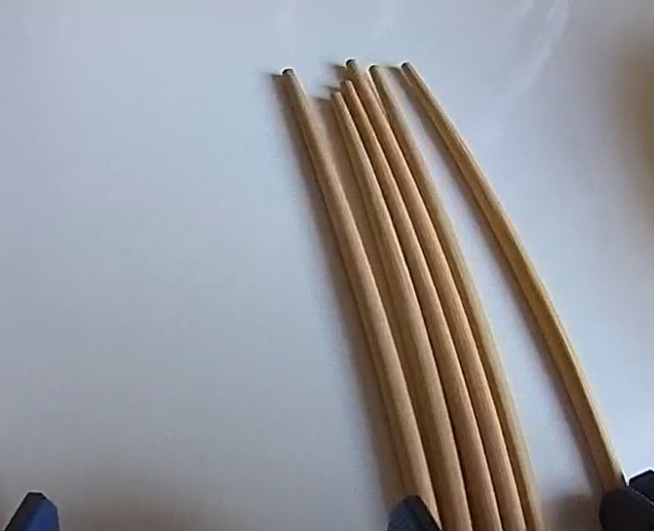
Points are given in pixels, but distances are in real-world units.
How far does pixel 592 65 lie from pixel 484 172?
128mm

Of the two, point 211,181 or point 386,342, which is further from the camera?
point 211,181

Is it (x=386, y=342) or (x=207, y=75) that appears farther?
(x=207, y=75)

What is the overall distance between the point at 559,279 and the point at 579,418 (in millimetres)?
49

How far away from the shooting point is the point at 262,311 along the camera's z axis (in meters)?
0.17

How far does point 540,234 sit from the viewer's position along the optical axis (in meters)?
0.21

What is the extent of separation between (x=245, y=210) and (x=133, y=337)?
2.10 inches

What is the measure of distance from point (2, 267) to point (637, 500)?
0.19 metres

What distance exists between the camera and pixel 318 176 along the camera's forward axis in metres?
0.20

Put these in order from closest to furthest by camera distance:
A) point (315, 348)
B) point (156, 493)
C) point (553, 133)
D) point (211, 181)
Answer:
point (156, 493), point (315, 348), point (211, 181), point (553, 133)

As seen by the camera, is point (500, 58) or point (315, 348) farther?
point (500, 58)

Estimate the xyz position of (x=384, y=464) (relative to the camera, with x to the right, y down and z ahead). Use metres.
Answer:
(0.016, 0.052, 0.151)

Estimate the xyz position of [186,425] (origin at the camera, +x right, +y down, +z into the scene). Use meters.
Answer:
(-0.035, 0.040, 0.145)

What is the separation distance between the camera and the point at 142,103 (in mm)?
198

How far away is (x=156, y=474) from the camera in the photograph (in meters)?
0.14

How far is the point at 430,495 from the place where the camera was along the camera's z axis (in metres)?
0.15

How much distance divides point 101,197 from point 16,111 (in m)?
0.05

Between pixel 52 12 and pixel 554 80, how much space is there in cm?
22.6

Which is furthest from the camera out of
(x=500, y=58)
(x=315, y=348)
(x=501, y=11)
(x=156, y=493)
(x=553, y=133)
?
(x=501, y=11)

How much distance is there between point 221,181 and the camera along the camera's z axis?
187 millimetres

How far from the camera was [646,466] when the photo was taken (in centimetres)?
16.9

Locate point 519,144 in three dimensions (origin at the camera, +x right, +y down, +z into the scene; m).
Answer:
(0.078, -0.050, 0.229)

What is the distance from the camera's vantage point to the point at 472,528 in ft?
0.47
